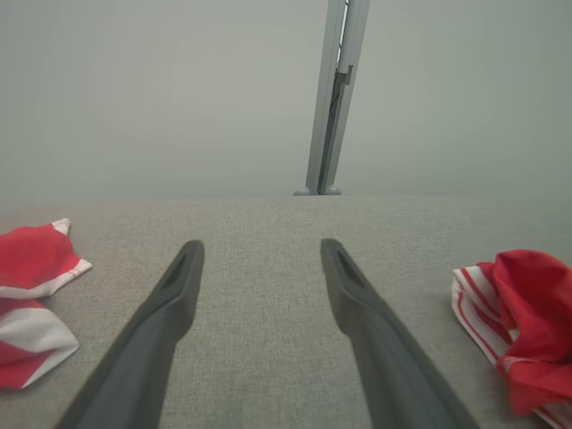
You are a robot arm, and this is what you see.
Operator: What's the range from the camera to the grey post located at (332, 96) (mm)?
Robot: 620mm
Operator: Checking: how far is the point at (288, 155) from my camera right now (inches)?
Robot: 26.0in
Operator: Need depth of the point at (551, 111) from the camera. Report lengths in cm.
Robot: 67.5cm
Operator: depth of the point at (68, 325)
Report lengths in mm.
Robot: 193mm
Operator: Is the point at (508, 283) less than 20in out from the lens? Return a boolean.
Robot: true
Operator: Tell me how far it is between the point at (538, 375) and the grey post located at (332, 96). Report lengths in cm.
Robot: 57.5cm
